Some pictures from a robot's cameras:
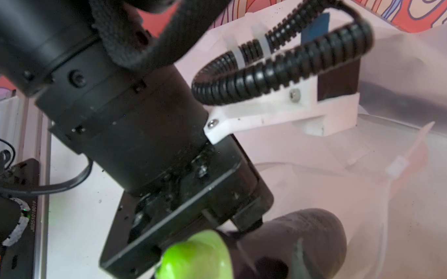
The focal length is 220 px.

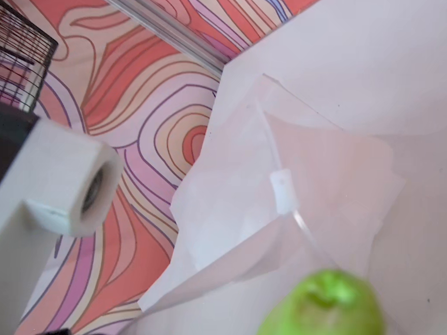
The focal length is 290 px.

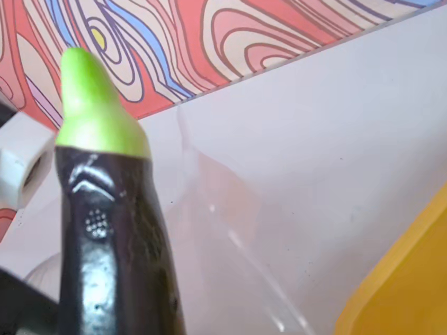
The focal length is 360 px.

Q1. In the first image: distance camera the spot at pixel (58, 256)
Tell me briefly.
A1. Looks like 12.0 inches.

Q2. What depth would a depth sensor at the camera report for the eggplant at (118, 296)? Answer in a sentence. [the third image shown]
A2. It's roughly 3.2 inches from the lens.

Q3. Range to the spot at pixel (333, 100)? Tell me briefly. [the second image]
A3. Estimated at 13.4 inches.

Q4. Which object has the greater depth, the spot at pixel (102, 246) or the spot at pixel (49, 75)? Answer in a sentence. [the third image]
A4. The spot at pixel (49, 75) is more distant.

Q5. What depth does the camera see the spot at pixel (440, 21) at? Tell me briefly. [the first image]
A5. Somewhere near 15.4 inches.

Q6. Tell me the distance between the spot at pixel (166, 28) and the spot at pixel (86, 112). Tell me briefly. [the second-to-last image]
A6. Around 8.9 inches, point to point.

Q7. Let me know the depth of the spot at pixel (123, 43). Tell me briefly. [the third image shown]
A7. Close to 21.6 inches.

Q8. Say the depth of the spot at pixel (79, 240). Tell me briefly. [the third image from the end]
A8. Somewhere near 12.2 inches.

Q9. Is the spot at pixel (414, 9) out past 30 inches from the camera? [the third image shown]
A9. no

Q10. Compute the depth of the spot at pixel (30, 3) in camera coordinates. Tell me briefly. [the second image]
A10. Somewhere near 22.8 inches.

